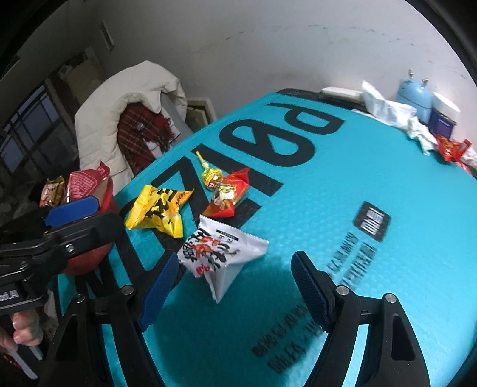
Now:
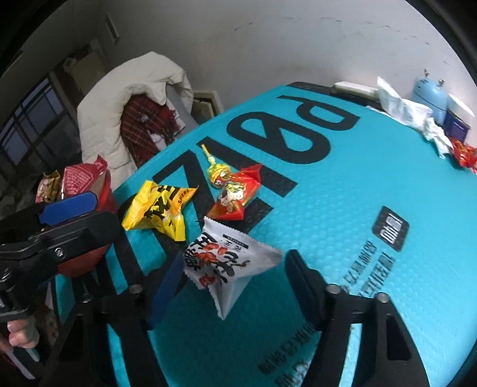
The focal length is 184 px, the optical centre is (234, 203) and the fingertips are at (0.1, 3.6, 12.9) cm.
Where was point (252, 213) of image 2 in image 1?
[242, 212]
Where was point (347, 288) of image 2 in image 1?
[330, 274]
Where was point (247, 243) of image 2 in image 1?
[238, 236]
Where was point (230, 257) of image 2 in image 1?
[223, 247]
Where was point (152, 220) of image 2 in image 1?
[153, 220]
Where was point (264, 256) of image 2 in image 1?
[253, 246]
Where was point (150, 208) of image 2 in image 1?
[151, 209]
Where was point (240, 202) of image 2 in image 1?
[231, 202]
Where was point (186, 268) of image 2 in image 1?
[184, 260]
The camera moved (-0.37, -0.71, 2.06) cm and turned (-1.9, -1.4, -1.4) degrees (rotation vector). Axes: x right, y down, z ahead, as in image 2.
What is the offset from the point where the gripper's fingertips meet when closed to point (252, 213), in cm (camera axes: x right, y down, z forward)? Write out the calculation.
Same point in image 1: (242, 212)
Lens distortion: small
Without the rotation = (242, 212) rotated by (1.9, 1.4, 1.4) degrees = (246, 206)
Parallax in y = 206 - 213 = -7 px, too small to triangulate
Estimated depth ≈ 17.4 cm
Right of the camera = (x - centre x) · depth / focal length = (252 - 234) · 17.4 / 184 = 1.7 cm
Down from the camera = (y - centre y) · depth / focal length = (213 - 203) · 17.4 / 184 = 0.9 cm
From the fingertips = (right, down, depth) - fingertips = (1.7, 0.9, 17.4) - (0.1, 3.6, 12.9) = (1.6, -2.7, 4.5) cm
Between the fingers? no
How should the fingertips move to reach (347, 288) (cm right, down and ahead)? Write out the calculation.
Same point in image 1: (330, 274)
Lens distortion: too large to triangulate
Estimated depth ≈ 11.1 cm
Right of the camera ≈ 8.6 cm
Down from the camera ≈ 6.5 cm
From the fingertips = (right, down, depth) - fingertips = (8.6, 6.5, 11.1) - (0.1, 3.6, 12.9) = (8.5, 2.9, -1.8) cm
Between the fingers? no
